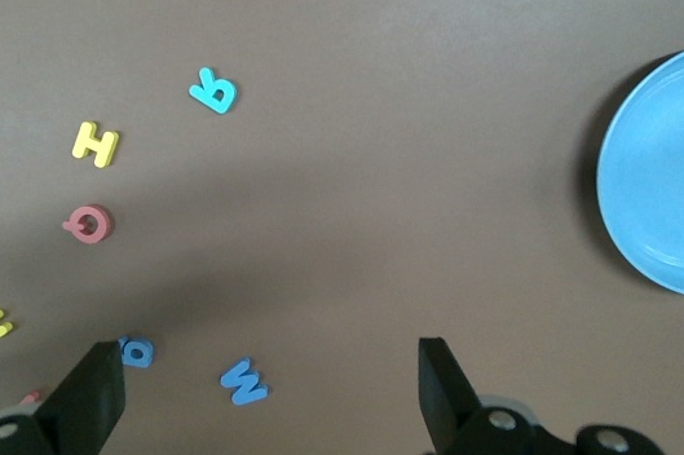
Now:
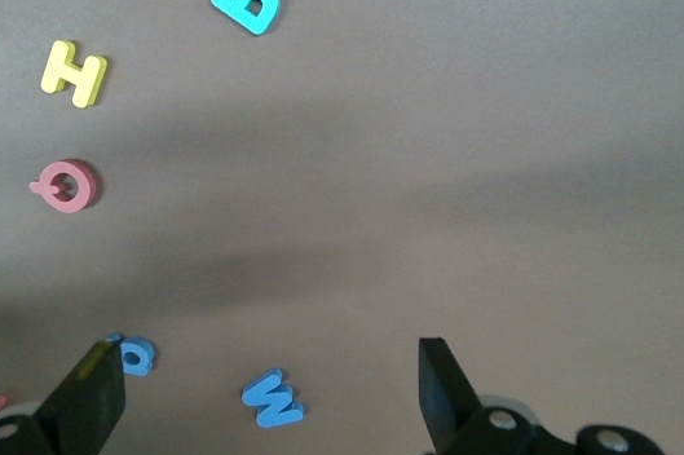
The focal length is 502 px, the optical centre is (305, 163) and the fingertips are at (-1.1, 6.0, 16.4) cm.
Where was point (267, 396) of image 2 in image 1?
[239, 379]
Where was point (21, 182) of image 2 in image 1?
[56, 222]
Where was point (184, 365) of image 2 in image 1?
[177, 357]
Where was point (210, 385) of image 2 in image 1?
[196, 372]
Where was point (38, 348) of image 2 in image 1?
[66, 350]
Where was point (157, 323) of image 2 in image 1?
[157, 327]
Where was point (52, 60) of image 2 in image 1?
[80, 135]
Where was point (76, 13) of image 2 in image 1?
[97, 103]
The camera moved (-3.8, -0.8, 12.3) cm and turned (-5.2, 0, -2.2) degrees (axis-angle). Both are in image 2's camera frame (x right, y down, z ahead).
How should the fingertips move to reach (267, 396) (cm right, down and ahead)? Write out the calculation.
In image 1: (239, 379)
Lens distortion: small
With the camera's turn undone = (239, 379) rotated by (5.2, 0, 2.2) degrees = (234, 324)
Disparity in y = 324 - 396 = -72 px
Pixels from centre = 324 - 163 = 161 px
Depth = (focal length * move down - pixels from centre * move ahead) / disparity = (502 * (-0.8) - 161 * 12.3) / (-72) = (-401.6 - 1980.3) / (-72) = -2381.9 / (-72) = 33.1 cm
Right of the camera = (x - centre x) * depth / focal length = (267 - 305) * 33.1 / 502 = -2.5 cm
Down from the camera = (y - centre y) * depth / focal length = (396 - 163) * 33.1 / 502 = 15.4 cm
From the fingertips = (right, down, depth) - fingertips = (-2.5, 15.4, 33.1) - (-1.1, 6.0, 16.4) = (-1.4, 9.4, 16.7) cm
Between the fingers? no
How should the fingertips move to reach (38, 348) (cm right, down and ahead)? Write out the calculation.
In image 1: (66, 350)
Lens distortion: small
With the camera's turn undone = (66, 350) rotated by (5.2, 0, 2.2) degrees = (67, 291)
Disparity in y = 291 - 348 = -57 px
Pixels from centre = 291 - 163 = 128 px
Depth = (focal length * move down - pixels from centre * move ahead) / disparity = (502 * (-0.8) - 128 * 12.3) / (-57) = (-401.6 - 1574.4) / (-57) = -1976 / (-57) = 34.7 cm
Right of the camera: about -18.7 cm
Down from the camera: about 12.9 cm
From the fingertips = (right, down, depth) - fingertips = (-18.7, 12.9, 34.7) - (-1.1, 6.0, 16.4) = (-17.6, 6.9, 18.3) cm
Between the fingers? no
